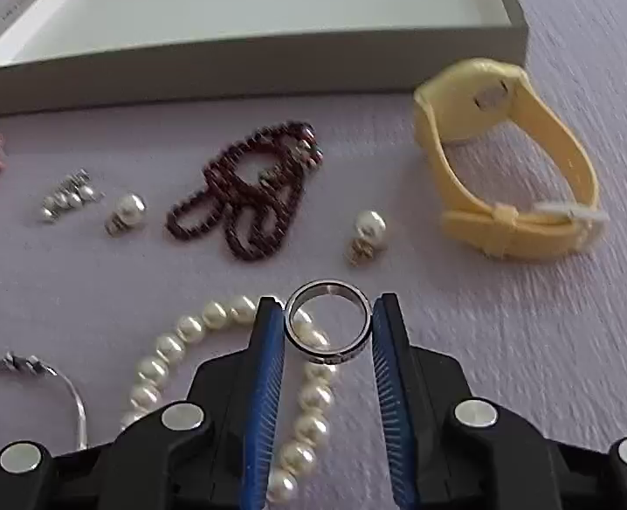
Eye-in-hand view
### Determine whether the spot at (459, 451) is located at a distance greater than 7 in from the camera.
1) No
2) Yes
1

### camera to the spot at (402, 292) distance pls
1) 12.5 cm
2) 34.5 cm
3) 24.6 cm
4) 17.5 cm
4

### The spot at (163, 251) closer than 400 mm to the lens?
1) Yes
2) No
1

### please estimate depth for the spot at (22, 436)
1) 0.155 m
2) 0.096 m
1

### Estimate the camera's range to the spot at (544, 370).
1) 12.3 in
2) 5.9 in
2

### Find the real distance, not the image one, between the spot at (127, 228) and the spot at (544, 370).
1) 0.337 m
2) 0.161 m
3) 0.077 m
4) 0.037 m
2

